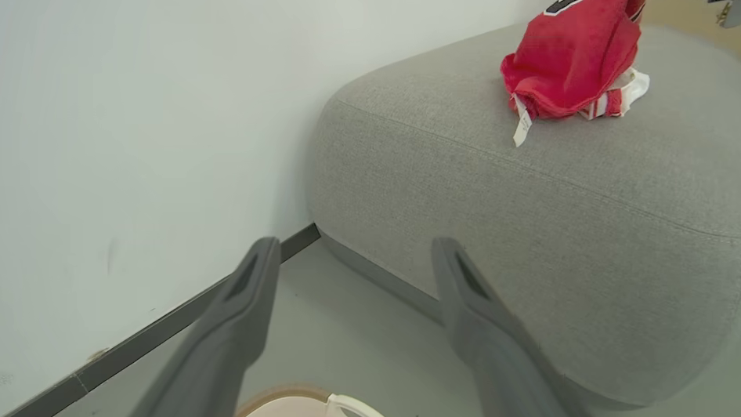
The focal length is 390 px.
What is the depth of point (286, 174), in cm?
64.7
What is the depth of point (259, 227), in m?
0.651
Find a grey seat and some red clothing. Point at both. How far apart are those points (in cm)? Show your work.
Grey seat: pixel (609, 218), depth ≈ 36.7 cm
Red clothing: pixel (577, 49), depth ≈ 38.7 cm
Gap across the image ≈ 17.1 cm
Depth gap = 38.7 - 36.7 = 2.0 cm
Total distance = √(gap across the image² + depth gap²) = √(17.1² + 2.0²) = 17.2 cm
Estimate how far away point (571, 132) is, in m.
0.417
